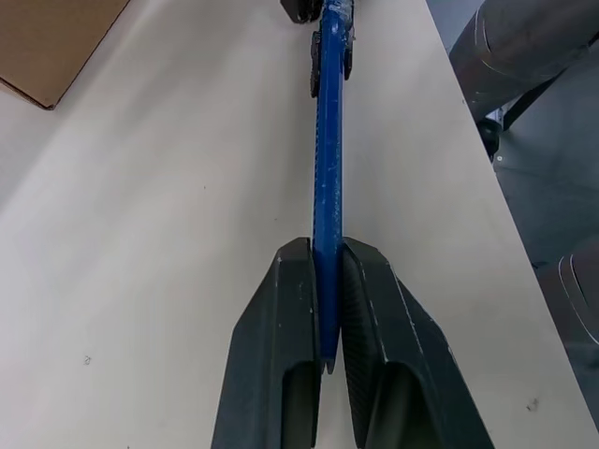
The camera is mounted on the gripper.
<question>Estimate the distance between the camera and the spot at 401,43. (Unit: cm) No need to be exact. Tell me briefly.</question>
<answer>Roughly 13 centimetres from the viewpoint.</answer>
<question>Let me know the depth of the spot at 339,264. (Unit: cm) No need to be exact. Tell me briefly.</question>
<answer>I'd estimate 9 centimetres.</answer>
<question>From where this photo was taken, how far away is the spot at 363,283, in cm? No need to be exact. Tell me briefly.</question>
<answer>The depth is 7 centimetres.</answer>
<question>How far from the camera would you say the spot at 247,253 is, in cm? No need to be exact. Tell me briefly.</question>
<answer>Roughly 12 centimetres.</answer>
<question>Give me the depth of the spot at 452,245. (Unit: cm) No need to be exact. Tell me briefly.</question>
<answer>It's roughly 10 centimetres from the lens.</answer>
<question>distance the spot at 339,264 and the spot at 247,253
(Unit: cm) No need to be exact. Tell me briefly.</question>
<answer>roughly 4 centimetres</answer>
